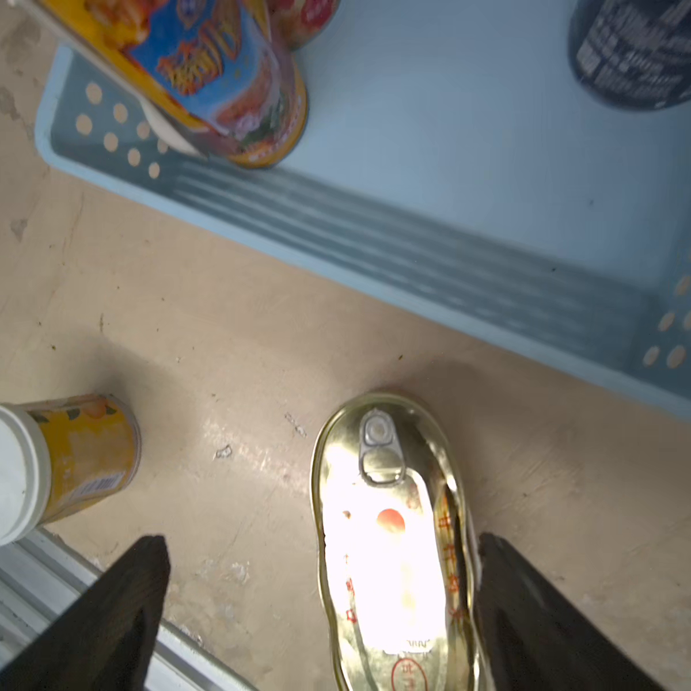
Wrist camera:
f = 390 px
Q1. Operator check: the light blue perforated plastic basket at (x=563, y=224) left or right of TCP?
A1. right

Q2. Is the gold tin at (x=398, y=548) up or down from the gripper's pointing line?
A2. down

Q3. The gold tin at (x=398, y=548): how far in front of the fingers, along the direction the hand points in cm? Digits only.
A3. 5.2

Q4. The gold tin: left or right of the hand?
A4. right

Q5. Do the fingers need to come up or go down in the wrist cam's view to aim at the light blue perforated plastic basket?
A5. up

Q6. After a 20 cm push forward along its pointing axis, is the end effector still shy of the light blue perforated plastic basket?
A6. no

